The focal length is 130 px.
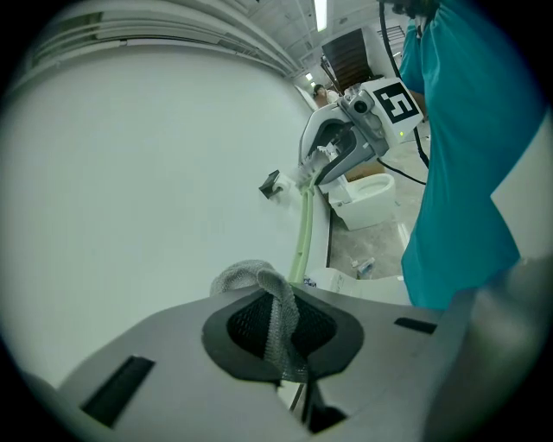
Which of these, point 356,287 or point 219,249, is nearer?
point 219,249

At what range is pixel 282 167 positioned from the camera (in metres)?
1.089

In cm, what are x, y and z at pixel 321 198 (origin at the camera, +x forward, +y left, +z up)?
(165.1, -59.9, 27.3)

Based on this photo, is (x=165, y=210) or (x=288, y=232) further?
(x=288, y=232)

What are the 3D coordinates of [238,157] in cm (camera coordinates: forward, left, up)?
(73.3, 23.3, 37.9)

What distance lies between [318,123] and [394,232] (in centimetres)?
161.0

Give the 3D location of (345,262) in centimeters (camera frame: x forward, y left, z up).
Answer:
(127.1, -74.0, -45.8)

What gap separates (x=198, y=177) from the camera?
52.2 centimetres

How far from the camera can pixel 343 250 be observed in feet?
4.485

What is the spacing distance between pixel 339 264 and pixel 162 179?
5.158ft

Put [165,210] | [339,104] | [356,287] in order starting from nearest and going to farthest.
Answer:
[339,104] → [165,210] → [356,287]

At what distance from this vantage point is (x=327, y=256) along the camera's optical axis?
1.344 m

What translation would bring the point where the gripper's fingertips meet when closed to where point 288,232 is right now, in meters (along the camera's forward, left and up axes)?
(0.807, -0.076, -0.039)

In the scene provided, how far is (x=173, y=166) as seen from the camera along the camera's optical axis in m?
0.441

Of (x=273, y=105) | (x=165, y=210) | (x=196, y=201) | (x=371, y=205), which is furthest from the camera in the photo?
(x=273, y=105)

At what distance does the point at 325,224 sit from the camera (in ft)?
4.990

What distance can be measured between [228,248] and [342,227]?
1481 mm

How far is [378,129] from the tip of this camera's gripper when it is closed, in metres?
0.223

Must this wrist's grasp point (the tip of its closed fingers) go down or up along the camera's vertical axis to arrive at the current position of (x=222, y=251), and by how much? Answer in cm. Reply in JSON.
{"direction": "down", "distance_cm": 8.6}

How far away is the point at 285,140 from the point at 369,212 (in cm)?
121.1

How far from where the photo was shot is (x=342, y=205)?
1237mm

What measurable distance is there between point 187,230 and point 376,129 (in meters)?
0.596

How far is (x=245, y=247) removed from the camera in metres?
0.627

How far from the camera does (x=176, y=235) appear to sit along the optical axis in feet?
1.339

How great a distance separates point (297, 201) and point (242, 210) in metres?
0.602

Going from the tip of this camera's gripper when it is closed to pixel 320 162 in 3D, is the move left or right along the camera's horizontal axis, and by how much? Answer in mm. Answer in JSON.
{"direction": "right", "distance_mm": 57}

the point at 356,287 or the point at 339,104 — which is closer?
the point at 339,104
